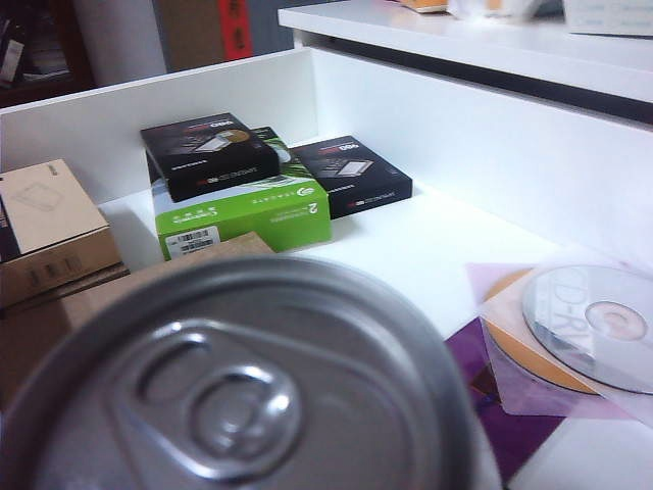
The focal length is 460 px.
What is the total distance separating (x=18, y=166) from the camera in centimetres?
43.2

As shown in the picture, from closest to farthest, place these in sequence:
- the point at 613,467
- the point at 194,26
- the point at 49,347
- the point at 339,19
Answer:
the point at 613,467 → the point at 49,347 → the point at 339,19 → the point at 194,26

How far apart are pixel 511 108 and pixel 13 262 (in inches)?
14.97

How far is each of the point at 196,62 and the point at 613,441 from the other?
6.292 feet

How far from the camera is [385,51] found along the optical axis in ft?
1.594

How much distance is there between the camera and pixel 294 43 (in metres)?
0.599

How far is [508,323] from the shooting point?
0.321 metres

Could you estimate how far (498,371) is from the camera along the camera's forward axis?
11.41 inches

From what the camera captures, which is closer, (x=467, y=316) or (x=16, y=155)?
(x=467, y=316)

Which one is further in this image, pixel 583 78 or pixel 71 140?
pixel 71 140

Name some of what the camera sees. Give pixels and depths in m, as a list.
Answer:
- green box (245, 215): 0.372 m

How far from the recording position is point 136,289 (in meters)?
0.305

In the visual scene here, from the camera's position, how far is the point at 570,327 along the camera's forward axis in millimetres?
313

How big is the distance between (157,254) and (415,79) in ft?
0.957

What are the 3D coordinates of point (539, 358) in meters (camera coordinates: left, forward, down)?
(-0.130, 0.294, 0.073)

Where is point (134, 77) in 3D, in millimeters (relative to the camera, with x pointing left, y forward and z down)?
(827, 1946, -694)

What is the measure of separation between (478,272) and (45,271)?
1.039 feet

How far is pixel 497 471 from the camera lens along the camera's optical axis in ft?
0.781
